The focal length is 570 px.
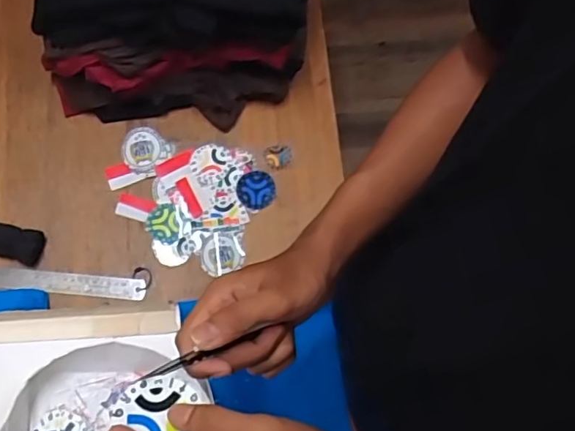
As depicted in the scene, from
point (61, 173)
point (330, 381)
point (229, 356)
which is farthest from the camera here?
point (61, 173)

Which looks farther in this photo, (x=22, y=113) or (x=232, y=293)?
(x=22, y=113)

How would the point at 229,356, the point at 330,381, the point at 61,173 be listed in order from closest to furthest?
the point at 229,356 → the point at 330,381 → the point at 61,173

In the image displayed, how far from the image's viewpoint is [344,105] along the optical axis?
1720mm

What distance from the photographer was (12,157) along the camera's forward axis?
769 millimetres

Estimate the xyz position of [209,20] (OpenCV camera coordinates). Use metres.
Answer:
(-0.097, -0.228, 0.700)

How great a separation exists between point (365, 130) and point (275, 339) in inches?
54.22

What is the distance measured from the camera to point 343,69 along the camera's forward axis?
1.77m

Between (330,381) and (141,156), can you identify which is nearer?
(330,381)

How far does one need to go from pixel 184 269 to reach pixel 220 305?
1.271ft

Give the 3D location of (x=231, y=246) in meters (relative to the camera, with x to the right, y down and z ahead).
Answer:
(-0.080, 0.045, 0.773)

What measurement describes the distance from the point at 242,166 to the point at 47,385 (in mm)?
406

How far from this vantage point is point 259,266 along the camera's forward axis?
15.99 inches

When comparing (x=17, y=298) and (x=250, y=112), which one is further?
(x=250, y=112)

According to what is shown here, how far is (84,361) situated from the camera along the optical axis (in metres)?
0.53

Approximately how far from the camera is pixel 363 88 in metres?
1.75

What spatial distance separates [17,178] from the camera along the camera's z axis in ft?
2.51

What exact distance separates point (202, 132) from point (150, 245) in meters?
0.18

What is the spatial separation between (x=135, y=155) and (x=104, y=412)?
0.39 meters

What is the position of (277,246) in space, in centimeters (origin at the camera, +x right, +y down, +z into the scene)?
(-1.7, 4.6, 78.5)

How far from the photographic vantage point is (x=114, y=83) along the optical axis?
76.1cm

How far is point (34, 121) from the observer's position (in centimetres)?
80.2

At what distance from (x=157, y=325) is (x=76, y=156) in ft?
1.12
